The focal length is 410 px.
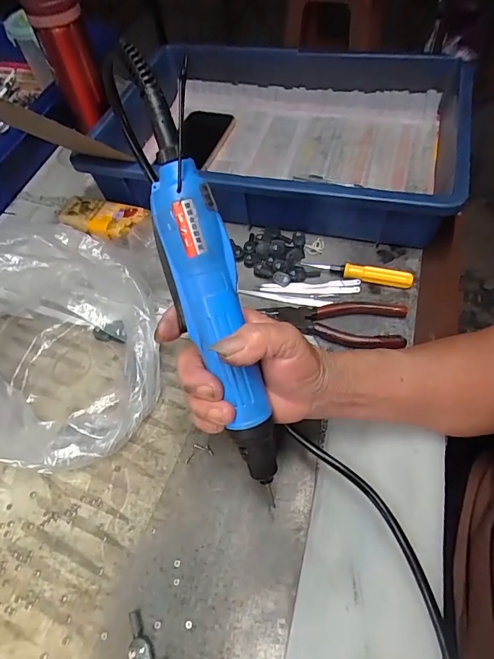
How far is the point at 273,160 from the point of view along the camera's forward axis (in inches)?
21.52

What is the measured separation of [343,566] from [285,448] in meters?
0.10

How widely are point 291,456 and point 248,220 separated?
272mm

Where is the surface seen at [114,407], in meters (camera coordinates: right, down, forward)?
(-0.122, 0.072, 0.381)

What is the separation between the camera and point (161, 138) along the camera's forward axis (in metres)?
0.23

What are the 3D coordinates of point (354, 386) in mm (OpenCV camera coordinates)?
(76, 40, 289)

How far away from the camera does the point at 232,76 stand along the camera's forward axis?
0.59 m

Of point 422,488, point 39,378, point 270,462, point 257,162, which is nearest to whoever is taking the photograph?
point 270,462

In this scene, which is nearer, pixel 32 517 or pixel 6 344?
pixel 32 517

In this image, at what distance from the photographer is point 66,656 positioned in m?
0.28

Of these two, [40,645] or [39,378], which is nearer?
[40,645]

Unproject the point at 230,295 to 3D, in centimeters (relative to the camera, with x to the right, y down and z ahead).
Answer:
(-1.0, -2.0, 24.5)

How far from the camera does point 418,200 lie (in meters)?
0.38

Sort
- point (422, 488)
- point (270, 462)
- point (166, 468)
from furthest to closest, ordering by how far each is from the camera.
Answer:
1. point (166, 468)
2. point (422, 488)
3. point (270, 462)

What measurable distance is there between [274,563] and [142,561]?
9.9cm

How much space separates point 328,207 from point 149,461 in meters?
0.30

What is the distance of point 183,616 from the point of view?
0.29m

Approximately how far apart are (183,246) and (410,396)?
19.2cm

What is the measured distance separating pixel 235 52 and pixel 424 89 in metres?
0.26

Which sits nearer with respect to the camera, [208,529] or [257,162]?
[208,529]

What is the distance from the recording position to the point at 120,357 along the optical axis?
1.357 ft

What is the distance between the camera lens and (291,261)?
0.45m

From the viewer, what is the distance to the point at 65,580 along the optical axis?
0.31m
